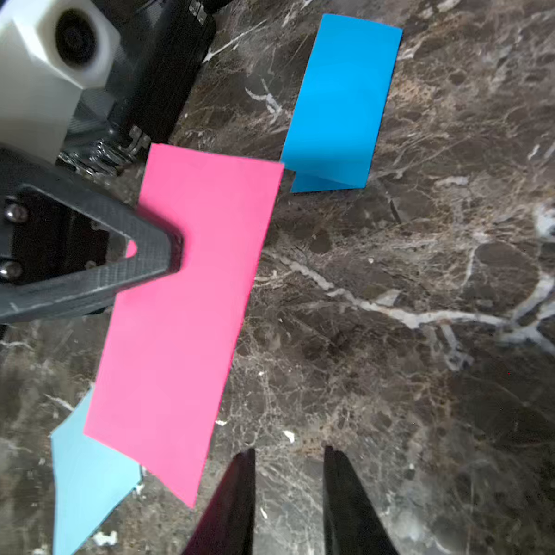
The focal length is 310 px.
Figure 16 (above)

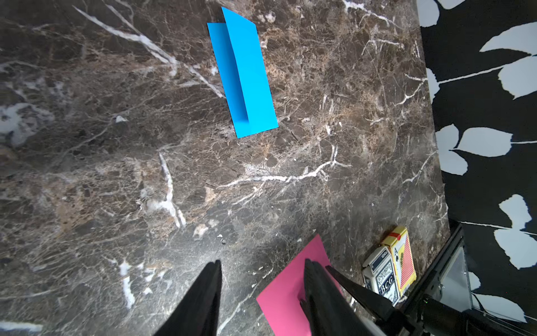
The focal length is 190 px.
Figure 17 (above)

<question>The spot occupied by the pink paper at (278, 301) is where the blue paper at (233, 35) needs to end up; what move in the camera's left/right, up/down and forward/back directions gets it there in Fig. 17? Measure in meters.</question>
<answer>0.051 right, 0.290 down and 0.037 forward</answer>
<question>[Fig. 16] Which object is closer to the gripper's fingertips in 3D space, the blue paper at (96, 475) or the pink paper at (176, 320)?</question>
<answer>pink paper</answer>
